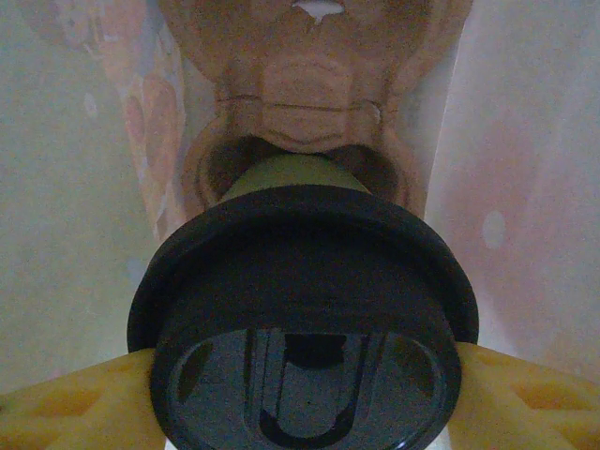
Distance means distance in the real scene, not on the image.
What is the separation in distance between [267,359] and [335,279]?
0.021 m

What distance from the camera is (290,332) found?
66 millimetres

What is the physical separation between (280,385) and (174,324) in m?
0.025

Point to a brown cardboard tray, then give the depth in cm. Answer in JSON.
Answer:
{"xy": [314, 103], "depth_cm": 14.3}

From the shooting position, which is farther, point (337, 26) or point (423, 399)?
point (337, 26)

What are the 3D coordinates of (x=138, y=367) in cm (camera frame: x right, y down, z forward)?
(-3.5, 3.1, 7.9)

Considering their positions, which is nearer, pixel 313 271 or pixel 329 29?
pixel 313 271

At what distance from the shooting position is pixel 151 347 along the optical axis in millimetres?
89

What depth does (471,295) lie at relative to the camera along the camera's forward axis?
8.8cm

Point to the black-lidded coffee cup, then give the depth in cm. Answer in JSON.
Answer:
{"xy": [300, 272], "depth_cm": 7.2}

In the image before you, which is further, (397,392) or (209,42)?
(209,42)

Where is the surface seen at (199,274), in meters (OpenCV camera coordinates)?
(-0.022, 0.011, 0.080)

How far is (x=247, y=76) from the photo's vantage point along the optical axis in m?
0.141

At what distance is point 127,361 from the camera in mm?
81

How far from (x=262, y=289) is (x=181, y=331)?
1.7cm

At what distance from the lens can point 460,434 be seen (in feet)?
0.263

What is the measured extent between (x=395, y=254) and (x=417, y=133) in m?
0.111

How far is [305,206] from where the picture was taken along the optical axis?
7.6 centimetres

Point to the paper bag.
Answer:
[66,234]

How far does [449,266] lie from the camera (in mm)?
83
